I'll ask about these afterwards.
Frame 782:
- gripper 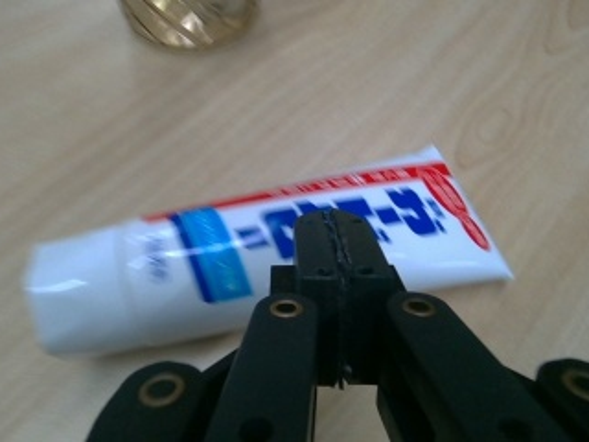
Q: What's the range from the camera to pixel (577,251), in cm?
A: 16.2
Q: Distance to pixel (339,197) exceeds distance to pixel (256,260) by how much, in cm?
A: 2.4
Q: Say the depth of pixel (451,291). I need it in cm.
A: 15.2
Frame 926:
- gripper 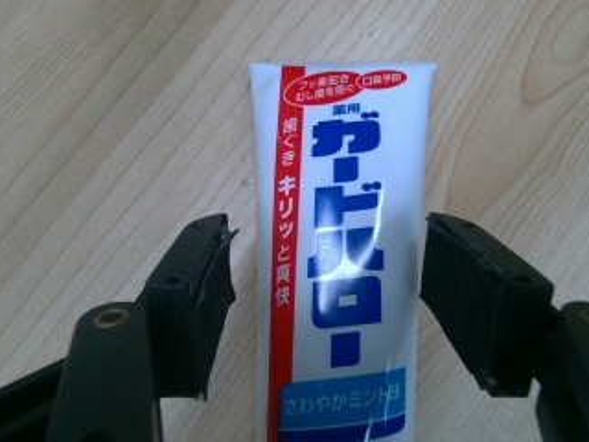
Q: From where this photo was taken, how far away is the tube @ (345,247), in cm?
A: 10.6
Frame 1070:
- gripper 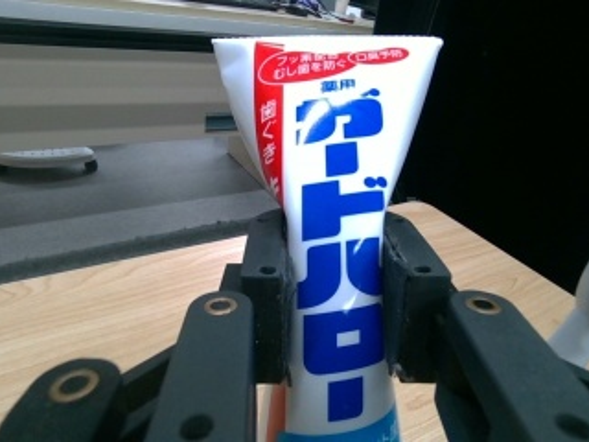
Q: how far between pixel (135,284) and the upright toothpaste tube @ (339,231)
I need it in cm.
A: 31.1
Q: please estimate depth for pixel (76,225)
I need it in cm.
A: 134.0
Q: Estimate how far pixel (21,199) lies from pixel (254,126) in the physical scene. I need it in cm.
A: 165.3
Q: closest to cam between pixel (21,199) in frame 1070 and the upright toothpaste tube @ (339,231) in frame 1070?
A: upright toothpaste tube @ (339,231) in frame 1070
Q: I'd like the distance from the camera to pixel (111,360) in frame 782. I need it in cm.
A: 13.4
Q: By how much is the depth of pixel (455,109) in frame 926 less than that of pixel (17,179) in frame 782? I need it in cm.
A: 2.2
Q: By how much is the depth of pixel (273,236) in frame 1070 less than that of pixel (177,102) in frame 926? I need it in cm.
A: 5.3
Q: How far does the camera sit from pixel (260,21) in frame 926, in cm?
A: 14.6
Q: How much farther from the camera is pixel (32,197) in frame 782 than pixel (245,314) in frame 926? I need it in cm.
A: 2.7
